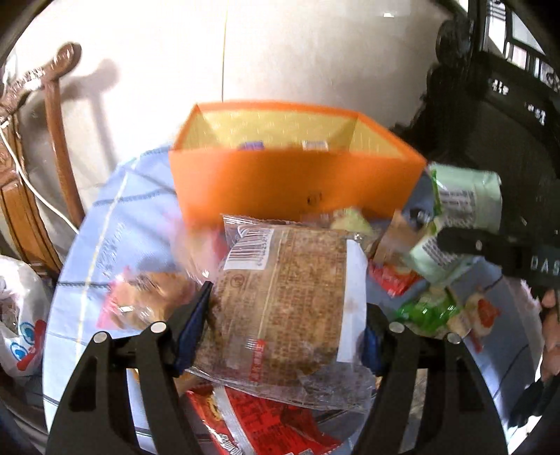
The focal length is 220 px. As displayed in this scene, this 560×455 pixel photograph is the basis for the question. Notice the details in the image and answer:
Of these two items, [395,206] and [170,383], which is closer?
[170,383]

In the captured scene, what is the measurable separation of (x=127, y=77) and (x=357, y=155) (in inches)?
18.08

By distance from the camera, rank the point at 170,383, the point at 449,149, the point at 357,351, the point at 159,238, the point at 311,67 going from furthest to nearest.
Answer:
the point at 449,149, the point at 311,67, the point at 159,238, the point at 357,351, the point at 170,383

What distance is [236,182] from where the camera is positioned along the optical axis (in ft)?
0.721

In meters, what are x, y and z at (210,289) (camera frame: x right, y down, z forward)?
(-0.032, 0.029, 0.098)

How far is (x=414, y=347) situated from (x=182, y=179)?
0.738 feet

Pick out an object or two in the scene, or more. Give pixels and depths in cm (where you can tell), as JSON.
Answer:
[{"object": "red packet", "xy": [266, 420]}, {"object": "pink-wrapped pastry", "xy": [140, 305], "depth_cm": 15.0}, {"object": "tabletop", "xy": [105, 245], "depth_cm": 22.6}, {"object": "clear-wrapped brown cake", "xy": [284, 297]}]

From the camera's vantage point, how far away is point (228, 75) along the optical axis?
0.338m

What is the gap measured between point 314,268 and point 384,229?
25.9 cm

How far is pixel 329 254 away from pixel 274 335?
4.2 cm

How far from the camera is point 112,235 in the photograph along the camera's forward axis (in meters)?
0.239

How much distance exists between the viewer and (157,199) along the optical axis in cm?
29.5

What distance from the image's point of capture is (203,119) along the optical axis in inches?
12.93

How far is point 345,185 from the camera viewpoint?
0.253 metres

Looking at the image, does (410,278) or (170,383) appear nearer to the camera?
(170,383)

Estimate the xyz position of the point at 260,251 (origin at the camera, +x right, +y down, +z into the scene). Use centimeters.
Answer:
(-0.8, 0.9, 10.0)

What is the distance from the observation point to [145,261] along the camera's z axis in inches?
8.74

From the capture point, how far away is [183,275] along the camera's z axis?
176 millimetres
